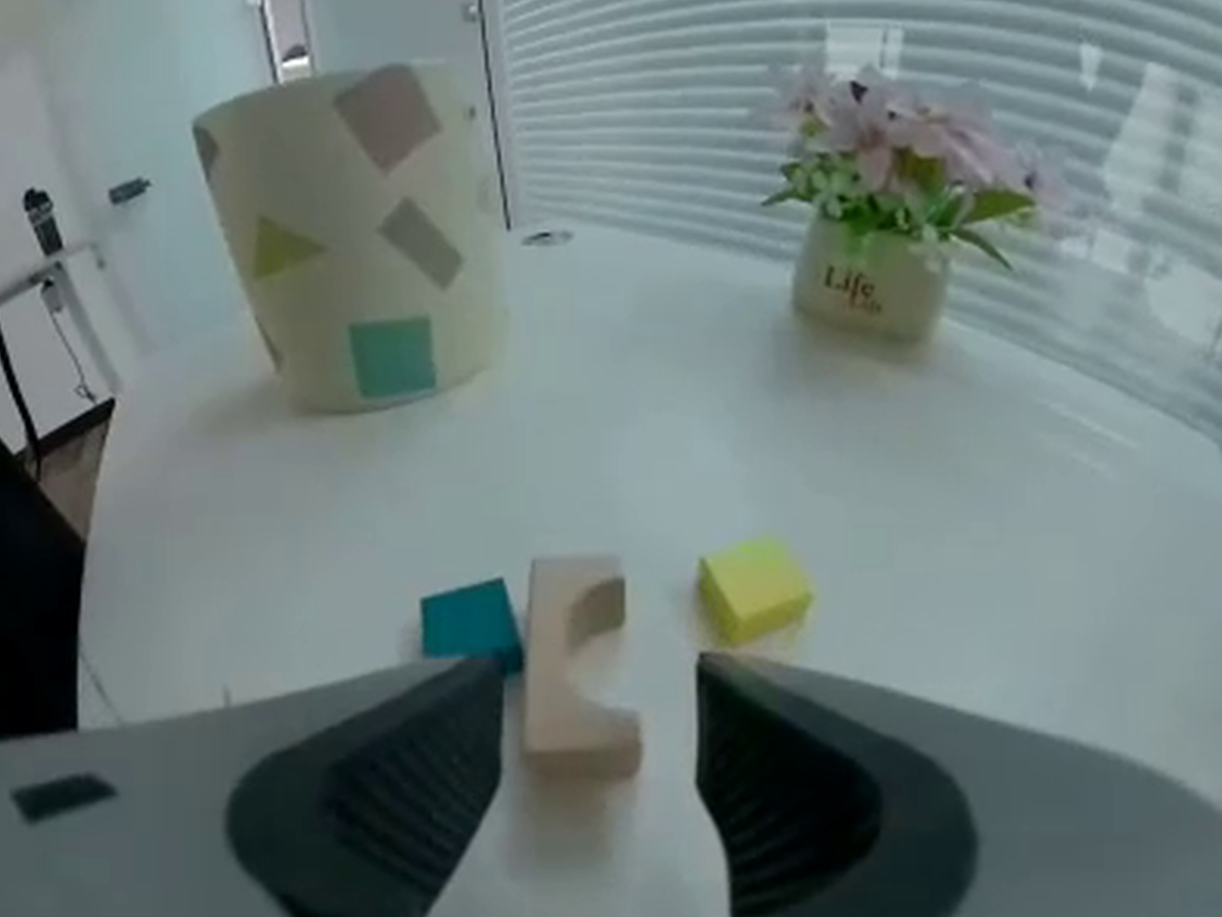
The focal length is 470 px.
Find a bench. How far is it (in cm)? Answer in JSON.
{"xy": [1036, 542], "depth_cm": 17.2}
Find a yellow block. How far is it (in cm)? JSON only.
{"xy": [754, 592], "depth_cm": 15.3}
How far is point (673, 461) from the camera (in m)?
0.23
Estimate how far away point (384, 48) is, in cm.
81.7
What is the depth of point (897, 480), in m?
0.21
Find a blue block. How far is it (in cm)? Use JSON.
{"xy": [471, 623], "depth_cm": 14.2}
